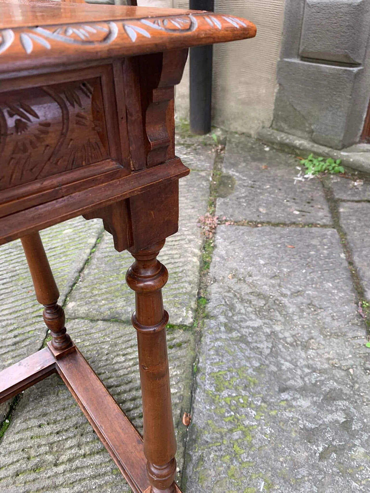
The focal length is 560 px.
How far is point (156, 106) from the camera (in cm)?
103.8
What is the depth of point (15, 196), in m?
0.987
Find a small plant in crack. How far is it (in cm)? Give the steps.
Position in the image: (321, 165)
Endpoints: (301, 163), (344, 168)
Size in the image = √((344 − 301)² + (168 − 163)²) = 43 px
Actual size ≈ 20.0 cm
Distance = focal length × actual size ÷ size in the image = 560 × 20.0 ÷ 43 = 260.5 cm
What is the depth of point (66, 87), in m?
0.978
